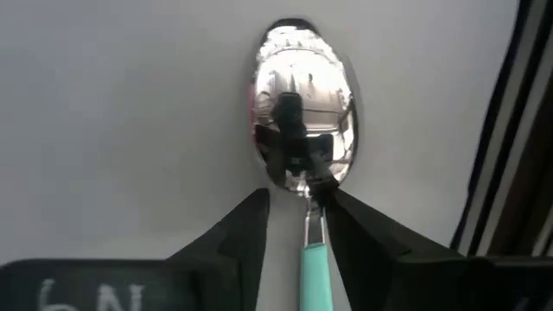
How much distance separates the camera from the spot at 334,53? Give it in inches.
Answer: 3.4 in
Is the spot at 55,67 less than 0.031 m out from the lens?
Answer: no
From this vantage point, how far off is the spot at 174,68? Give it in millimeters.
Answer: 83 mm
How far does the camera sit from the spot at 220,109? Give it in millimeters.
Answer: 91 mm
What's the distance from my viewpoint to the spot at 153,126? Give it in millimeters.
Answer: 87 mm
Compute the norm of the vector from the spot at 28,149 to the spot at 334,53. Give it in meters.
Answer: 0.095 m
